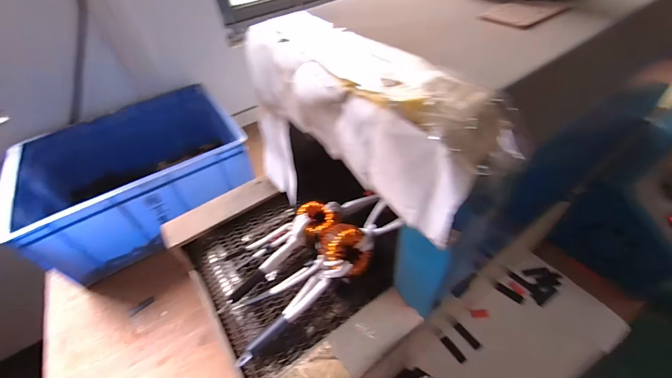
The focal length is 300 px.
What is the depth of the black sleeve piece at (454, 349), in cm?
63.0
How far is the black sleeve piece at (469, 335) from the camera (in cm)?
64.3
